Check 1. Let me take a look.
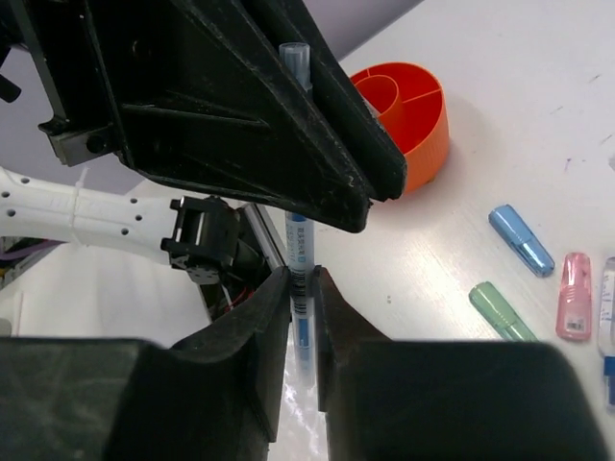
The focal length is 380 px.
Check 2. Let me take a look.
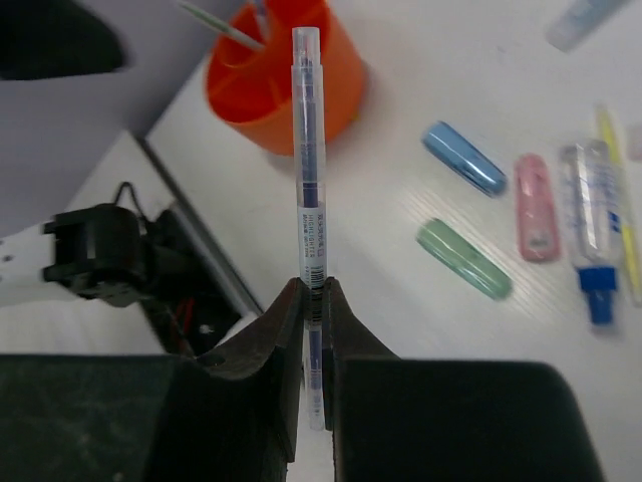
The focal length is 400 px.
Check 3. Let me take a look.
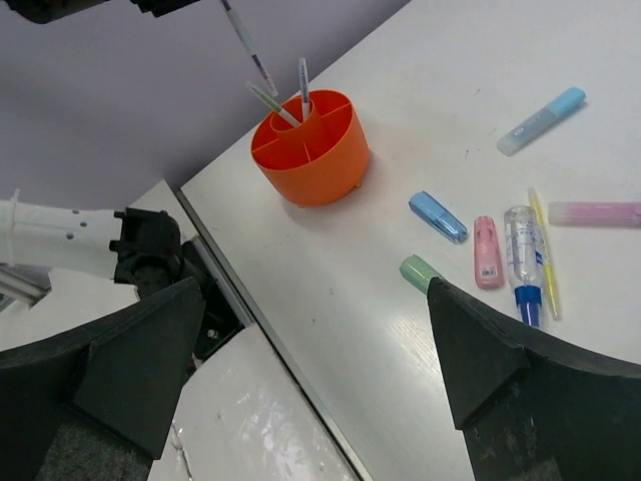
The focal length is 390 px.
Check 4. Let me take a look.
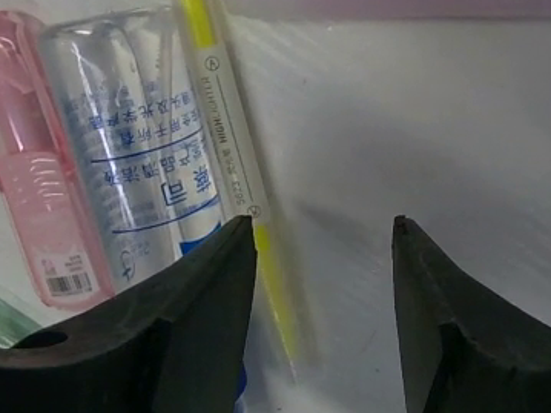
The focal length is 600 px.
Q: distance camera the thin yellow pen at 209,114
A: about 0.151 meters
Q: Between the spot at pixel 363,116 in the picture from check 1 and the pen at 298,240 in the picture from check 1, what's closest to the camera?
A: the spot at pixel 363,116 in the picture from check 1
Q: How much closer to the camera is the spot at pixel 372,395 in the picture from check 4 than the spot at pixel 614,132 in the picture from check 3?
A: 0.257 meters
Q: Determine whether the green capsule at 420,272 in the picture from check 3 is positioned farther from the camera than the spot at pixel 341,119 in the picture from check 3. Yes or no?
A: no
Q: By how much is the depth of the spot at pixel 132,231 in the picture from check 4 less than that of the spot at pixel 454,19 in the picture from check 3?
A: 0.523 meters
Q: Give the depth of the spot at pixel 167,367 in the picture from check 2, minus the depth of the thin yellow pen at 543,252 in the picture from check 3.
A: -0.353 meters
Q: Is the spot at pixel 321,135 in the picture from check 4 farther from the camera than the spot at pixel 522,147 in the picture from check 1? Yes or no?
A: no
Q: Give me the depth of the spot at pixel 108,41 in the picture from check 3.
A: about 0.581 meters
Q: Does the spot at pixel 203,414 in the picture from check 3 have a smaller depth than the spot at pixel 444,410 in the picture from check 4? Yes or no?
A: no
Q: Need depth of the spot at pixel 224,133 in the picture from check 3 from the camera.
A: about 0.752 meters
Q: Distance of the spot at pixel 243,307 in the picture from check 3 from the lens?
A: about 0.509 meters
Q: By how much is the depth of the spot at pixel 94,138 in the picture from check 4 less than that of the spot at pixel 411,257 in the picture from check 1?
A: 0.295 meters
